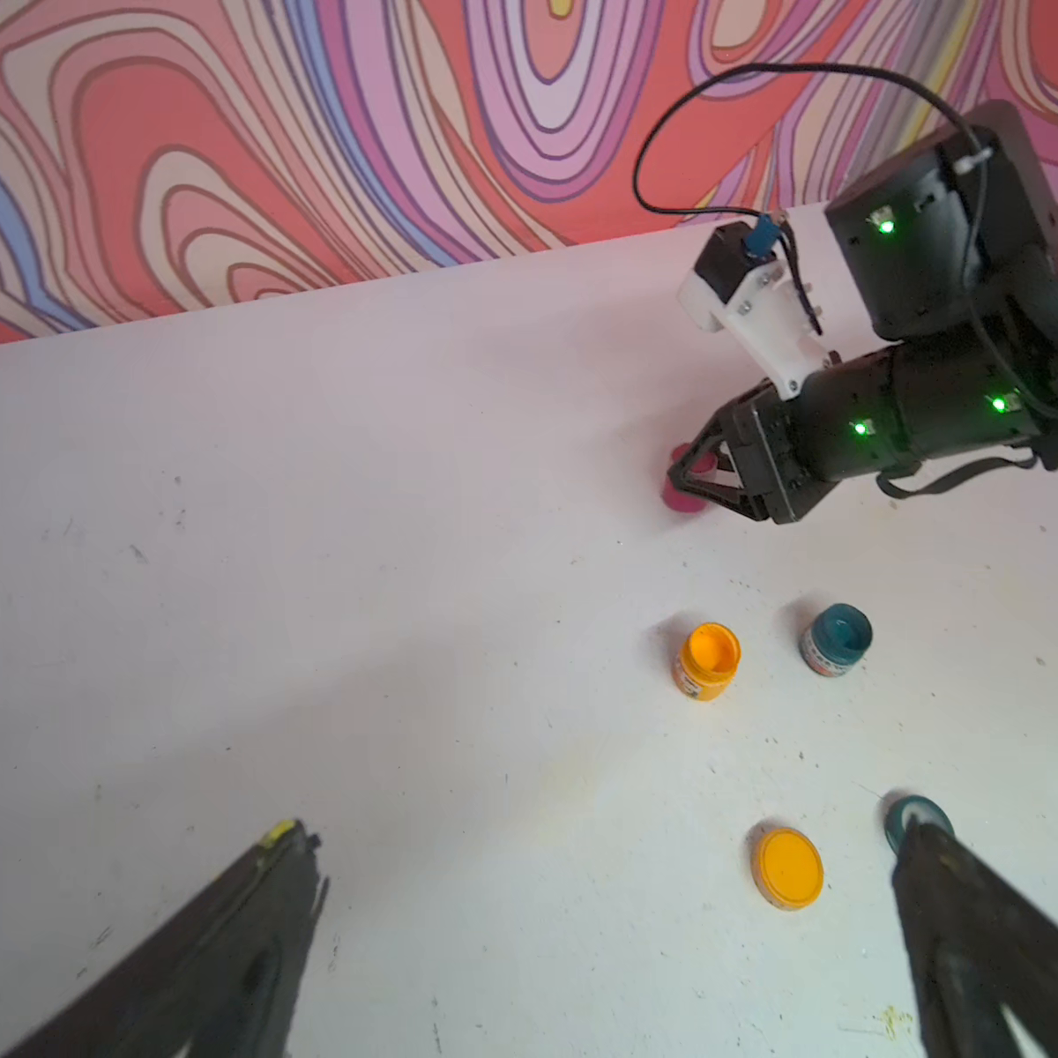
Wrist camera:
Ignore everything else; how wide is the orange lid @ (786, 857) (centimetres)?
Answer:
approx. 3.4cm
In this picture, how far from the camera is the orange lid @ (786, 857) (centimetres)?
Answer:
approx. 29.3cm
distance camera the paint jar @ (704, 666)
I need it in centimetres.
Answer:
approx. 33.2cm
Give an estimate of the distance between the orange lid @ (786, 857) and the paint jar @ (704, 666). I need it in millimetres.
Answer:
approx. 94mm
